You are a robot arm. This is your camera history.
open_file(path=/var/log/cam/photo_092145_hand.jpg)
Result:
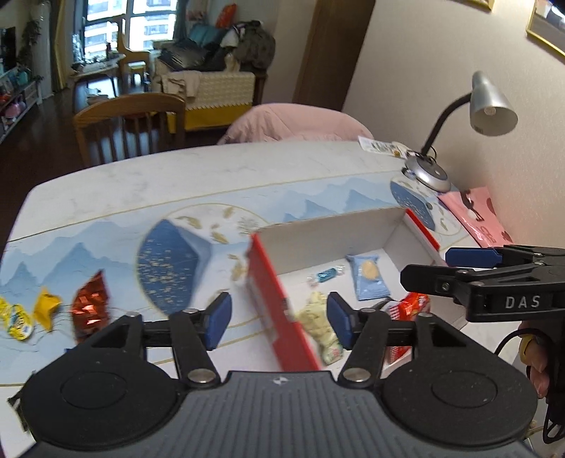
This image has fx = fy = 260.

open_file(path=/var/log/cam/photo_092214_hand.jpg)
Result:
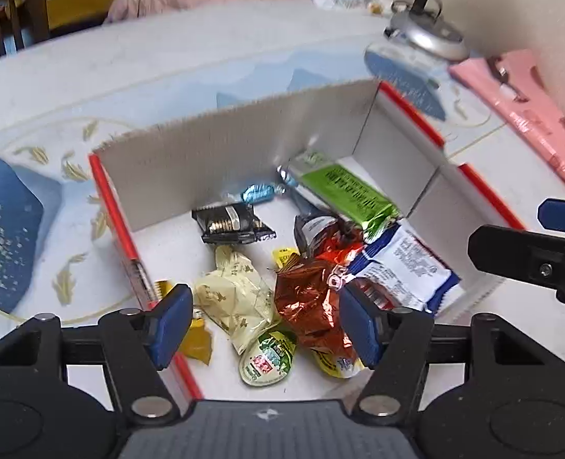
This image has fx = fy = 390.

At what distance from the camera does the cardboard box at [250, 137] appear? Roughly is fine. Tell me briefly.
Approximately 32 centimeters.
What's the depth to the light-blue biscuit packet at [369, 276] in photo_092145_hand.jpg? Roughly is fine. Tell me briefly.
I'd estimate 42 centimeters.
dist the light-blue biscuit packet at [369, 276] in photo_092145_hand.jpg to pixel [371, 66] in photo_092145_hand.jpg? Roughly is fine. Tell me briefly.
It comes to 108 centimeters.
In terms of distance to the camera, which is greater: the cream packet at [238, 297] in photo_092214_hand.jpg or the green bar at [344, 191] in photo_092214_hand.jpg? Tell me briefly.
The green bar lies farther out.
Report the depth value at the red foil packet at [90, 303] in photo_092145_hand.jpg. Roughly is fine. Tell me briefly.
Estimated at 25 centimeters.
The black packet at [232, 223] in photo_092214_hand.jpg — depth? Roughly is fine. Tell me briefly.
That's 30 centimeters.
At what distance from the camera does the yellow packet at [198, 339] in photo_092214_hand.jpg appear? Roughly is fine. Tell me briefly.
Around 27 centimeters.
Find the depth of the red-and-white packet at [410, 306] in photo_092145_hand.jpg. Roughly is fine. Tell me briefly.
I'd estimate 31 centimeters.
